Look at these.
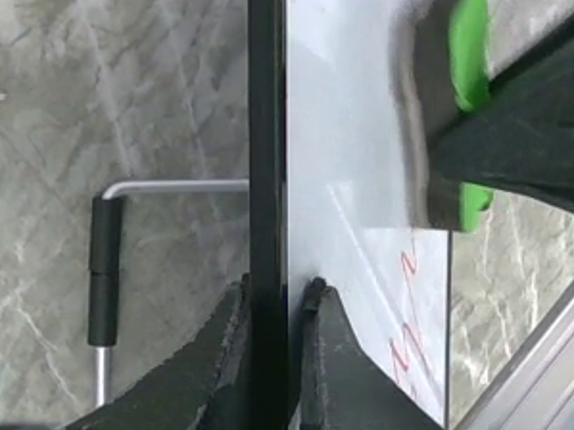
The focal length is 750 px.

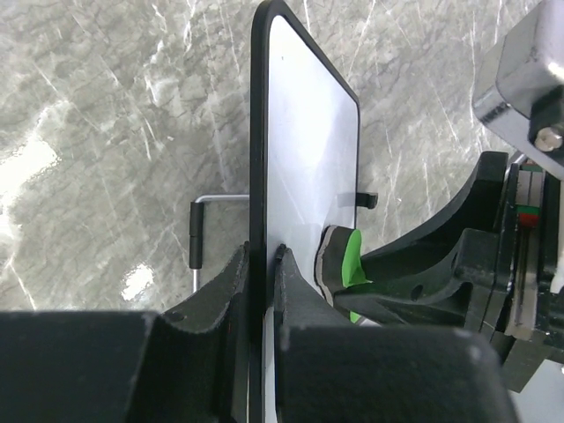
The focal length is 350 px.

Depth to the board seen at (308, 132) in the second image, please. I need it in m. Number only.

0.172

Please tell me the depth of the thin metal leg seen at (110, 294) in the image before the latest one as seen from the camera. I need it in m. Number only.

0.272

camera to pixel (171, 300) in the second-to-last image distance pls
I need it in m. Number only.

0.287

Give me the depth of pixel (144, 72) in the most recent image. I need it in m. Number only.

0.247

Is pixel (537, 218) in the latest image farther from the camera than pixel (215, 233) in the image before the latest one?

no

